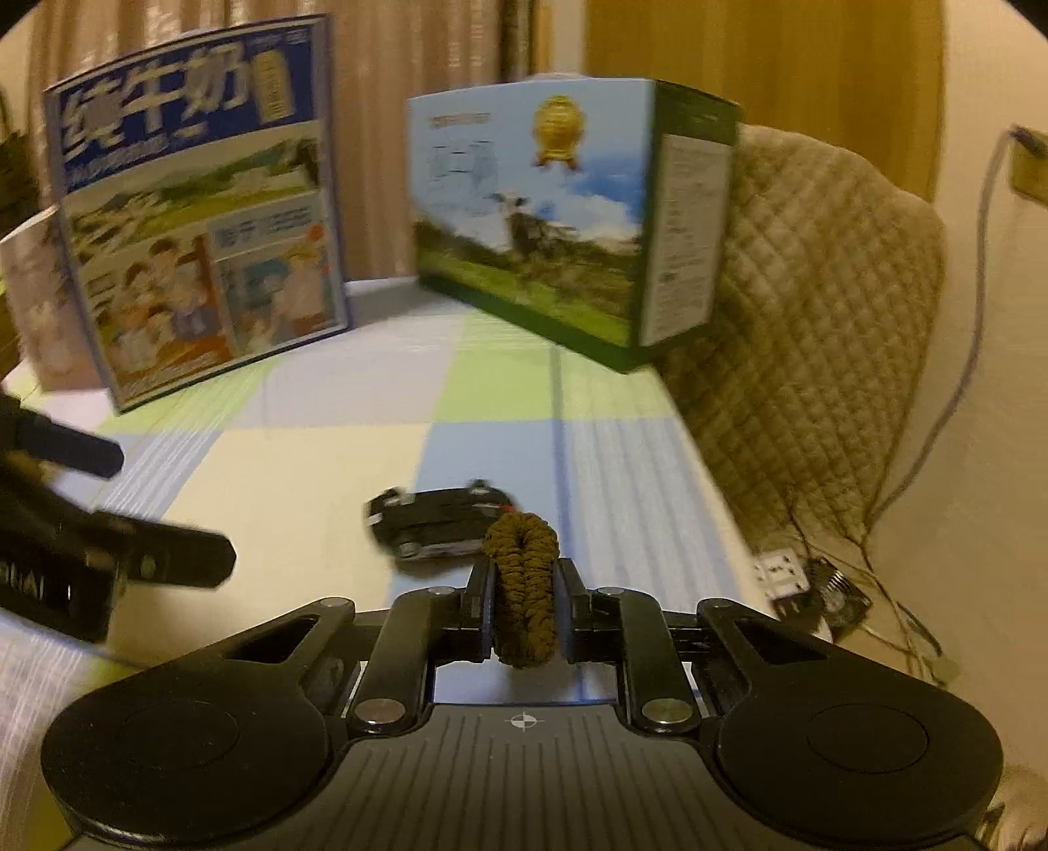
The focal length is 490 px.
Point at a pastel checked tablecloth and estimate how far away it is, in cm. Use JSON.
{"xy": [315, 472], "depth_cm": 25.5}
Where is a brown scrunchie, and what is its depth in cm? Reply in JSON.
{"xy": [523, 583], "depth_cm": 12.9}
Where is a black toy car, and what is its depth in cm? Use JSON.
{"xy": [439, 524], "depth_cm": 19.9}
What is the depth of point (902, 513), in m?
0.568
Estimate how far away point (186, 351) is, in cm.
31.7
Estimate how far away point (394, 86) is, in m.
0.995
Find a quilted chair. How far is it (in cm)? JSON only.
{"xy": [806, 315], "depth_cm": 48.5}
